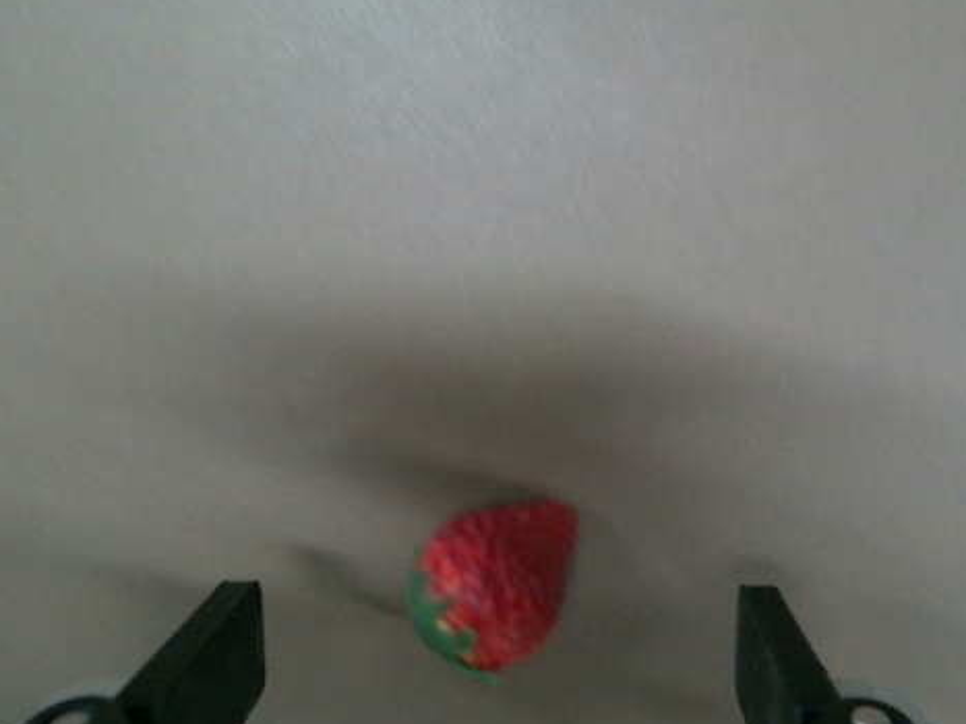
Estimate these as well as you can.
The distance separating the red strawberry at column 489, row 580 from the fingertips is 0.01 m.
